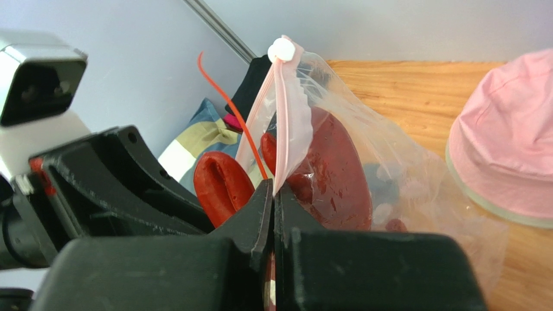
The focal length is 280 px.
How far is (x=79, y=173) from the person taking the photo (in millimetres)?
139

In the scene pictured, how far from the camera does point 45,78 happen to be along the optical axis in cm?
14.3

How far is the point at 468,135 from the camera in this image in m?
0.359

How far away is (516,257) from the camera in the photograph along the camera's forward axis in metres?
0.370

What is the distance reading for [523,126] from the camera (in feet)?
1.118

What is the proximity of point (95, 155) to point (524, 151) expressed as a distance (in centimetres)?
44.3

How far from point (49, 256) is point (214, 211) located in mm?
91

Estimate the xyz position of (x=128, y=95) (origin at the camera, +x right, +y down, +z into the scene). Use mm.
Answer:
(-391, -159, 750)

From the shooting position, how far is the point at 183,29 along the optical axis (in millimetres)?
801

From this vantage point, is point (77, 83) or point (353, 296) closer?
point (353, 296)

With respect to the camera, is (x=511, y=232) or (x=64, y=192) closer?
(x=64, y=192)

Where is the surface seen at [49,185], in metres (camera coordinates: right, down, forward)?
(-0.114, 0.016, 0.141)

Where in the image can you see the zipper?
[286,109]

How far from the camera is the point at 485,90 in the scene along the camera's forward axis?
36.1cm

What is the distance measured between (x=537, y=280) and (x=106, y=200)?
0.488 meters

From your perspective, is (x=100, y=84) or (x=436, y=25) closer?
(x=436, y=25)

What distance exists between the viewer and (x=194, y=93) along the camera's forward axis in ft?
2.847

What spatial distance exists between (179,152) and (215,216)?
0.607 meters
